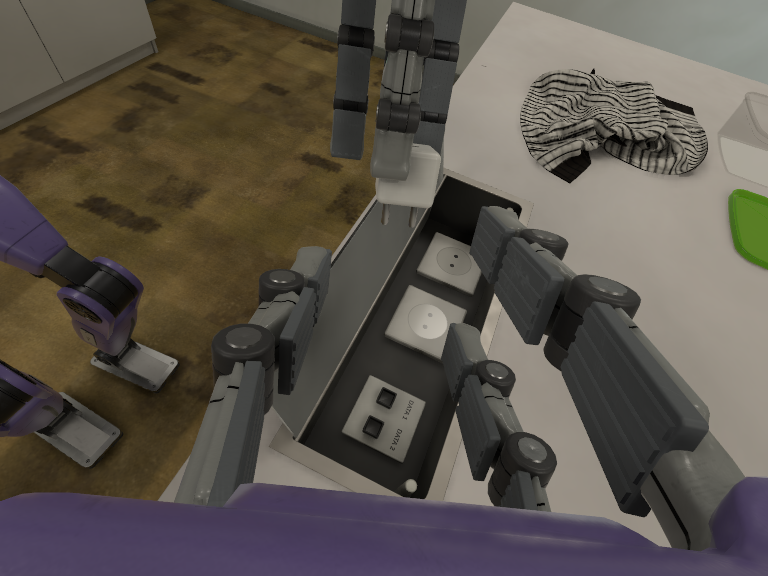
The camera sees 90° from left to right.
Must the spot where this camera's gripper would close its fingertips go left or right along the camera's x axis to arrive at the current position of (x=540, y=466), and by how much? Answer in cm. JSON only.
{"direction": "right", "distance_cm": 3.9}

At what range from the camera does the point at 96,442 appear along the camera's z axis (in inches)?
36.22

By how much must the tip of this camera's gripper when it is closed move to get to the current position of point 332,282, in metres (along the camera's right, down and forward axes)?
(-0.045, -0.010, 0.151)

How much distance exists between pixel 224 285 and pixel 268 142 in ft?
2.51

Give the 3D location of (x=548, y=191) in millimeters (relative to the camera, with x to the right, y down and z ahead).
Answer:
(231, -135, 537)

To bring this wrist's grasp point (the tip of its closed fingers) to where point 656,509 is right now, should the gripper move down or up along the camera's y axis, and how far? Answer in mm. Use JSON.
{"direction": "down", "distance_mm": 25}

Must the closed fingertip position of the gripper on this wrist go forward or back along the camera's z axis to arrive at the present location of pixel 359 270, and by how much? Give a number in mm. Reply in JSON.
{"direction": "forward", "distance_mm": 192}

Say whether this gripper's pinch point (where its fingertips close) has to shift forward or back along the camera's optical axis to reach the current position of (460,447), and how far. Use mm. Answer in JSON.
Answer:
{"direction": "forward", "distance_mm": 177}

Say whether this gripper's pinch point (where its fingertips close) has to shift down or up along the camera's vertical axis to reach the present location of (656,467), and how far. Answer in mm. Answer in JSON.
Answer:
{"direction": "down", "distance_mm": 20}

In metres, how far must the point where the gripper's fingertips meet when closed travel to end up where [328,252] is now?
0.04

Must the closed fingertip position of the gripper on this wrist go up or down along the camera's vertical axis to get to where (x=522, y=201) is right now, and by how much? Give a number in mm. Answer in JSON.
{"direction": "up", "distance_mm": 122}

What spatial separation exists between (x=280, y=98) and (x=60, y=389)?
152.2 centimetres

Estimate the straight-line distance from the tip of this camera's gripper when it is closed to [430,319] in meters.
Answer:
0.34

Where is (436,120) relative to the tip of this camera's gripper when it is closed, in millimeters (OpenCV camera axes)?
(31, -118, 111)

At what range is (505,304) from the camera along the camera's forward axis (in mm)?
115

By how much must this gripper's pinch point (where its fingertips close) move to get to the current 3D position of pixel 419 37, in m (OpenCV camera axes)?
(0.012, -0.123, 0.033)

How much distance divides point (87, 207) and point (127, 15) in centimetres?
102.8

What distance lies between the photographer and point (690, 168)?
0.62 meters

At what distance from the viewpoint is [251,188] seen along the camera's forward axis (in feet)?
4.95

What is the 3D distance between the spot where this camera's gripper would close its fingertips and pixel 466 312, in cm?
36.5
